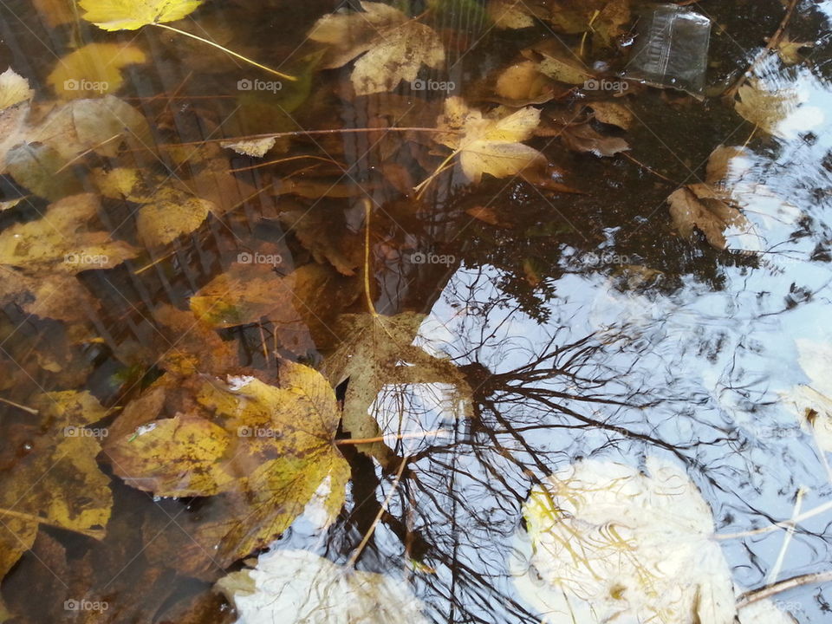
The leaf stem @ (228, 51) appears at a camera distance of 58 cm.
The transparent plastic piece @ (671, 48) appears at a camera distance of 56 cm.
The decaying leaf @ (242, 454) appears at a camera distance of 41 cm.
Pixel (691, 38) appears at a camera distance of 56 cm.
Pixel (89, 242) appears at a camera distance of 48 cm.
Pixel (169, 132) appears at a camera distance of 53 cm.
